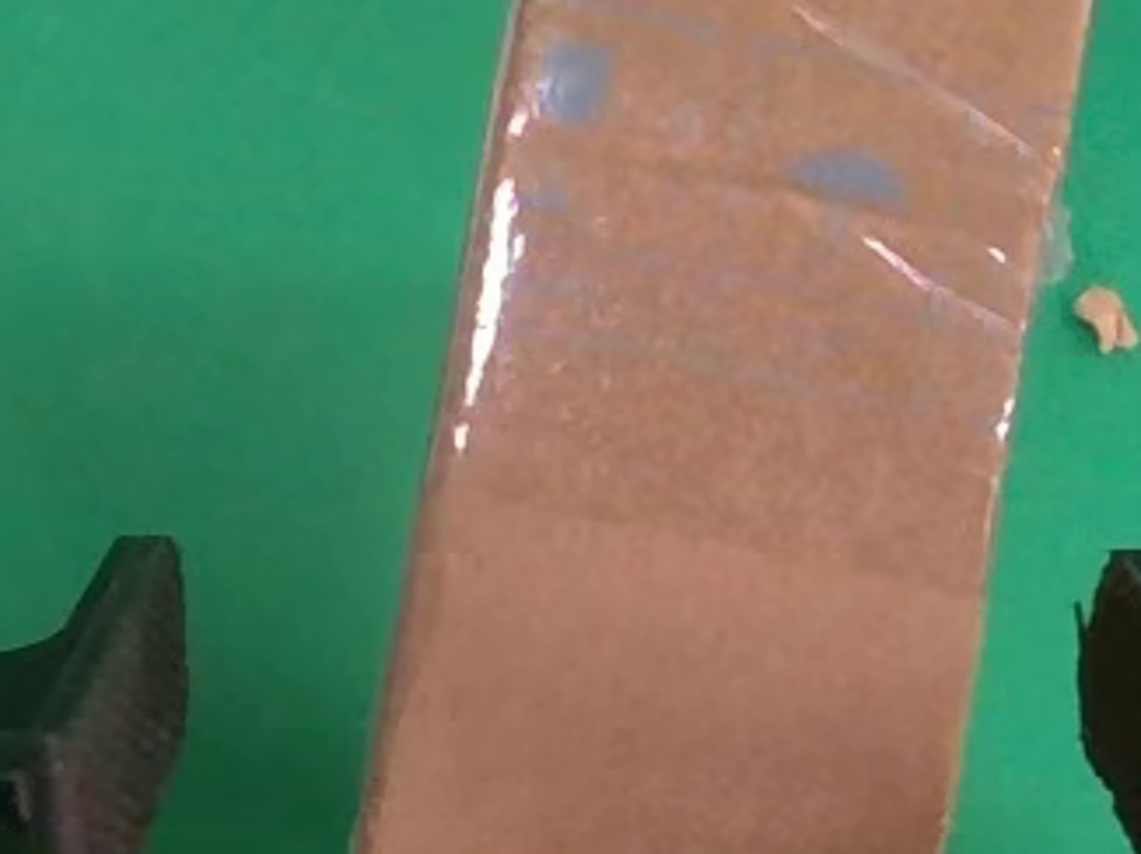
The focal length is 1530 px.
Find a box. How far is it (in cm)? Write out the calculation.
Pixel: (736, 537)
Endpoints: (426, 487), (988, 582)
Apparent size = sqrt((988 - 426)^2 + (582 - 487)^2) = 570 px
Real size ≈ 5.1 cm
Depth = focal length * real size / apparent size = 1530 * 5.1 / 570 = 13.7 cm
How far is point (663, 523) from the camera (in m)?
0.137
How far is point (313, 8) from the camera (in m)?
0.349
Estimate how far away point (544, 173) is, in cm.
13.7
